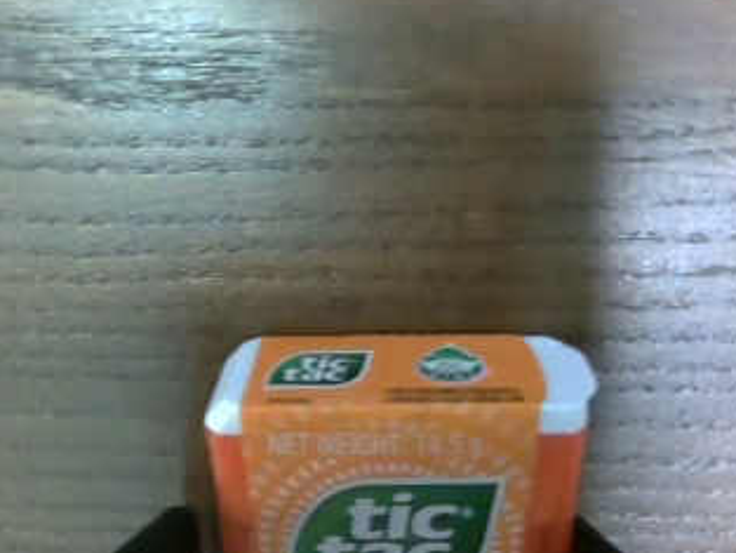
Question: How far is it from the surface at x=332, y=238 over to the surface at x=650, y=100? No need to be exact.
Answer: 0.03 meters

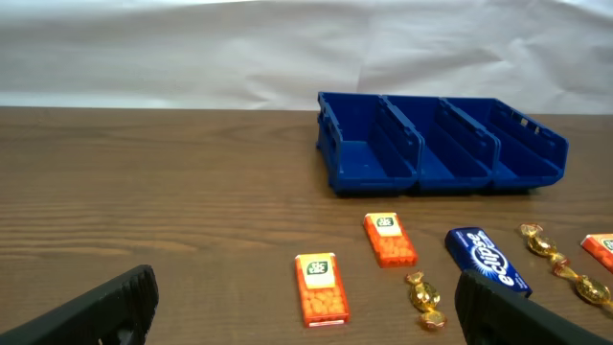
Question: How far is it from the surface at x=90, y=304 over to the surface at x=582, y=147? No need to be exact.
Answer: 0.76 meters

